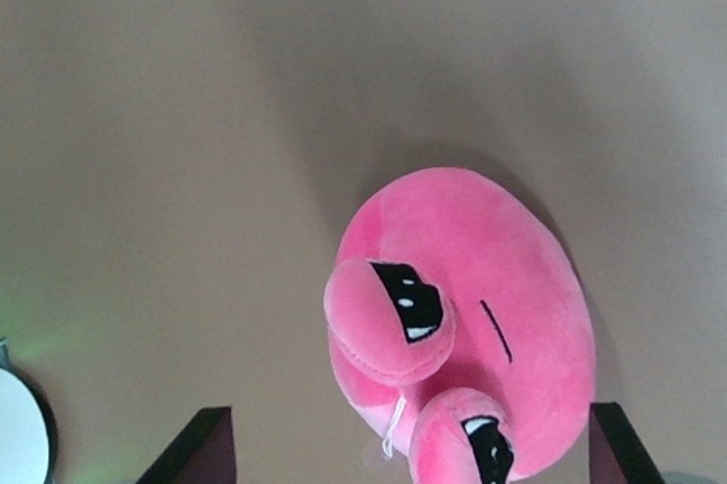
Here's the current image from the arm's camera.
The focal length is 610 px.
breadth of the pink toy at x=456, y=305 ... 0.142 m.
